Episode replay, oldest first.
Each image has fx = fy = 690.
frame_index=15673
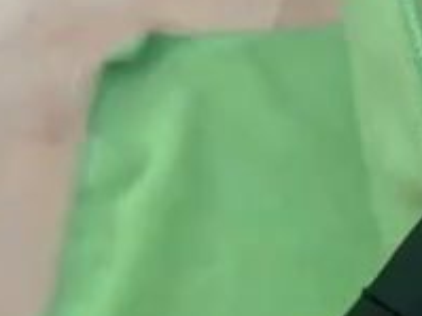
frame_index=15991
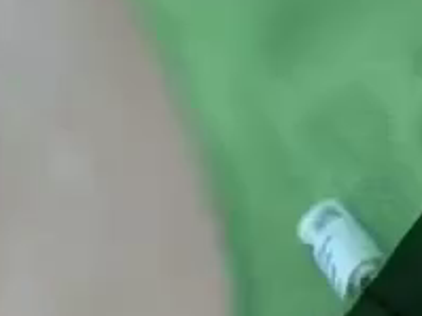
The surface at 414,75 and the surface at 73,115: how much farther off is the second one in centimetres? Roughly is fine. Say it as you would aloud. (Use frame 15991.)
eight centimetres
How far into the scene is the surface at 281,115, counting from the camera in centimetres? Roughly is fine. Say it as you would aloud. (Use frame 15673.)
thirty-eight centimetres
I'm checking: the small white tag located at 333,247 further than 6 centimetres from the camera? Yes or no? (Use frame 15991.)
yes
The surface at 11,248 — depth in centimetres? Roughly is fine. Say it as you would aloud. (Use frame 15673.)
thirty-seven centimetres
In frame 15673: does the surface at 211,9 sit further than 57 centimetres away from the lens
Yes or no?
no
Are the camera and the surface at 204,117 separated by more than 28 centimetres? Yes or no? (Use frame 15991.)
no
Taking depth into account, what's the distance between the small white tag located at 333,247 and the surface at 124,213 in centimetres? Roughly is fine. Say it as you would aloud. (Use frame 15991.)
eight centimetres
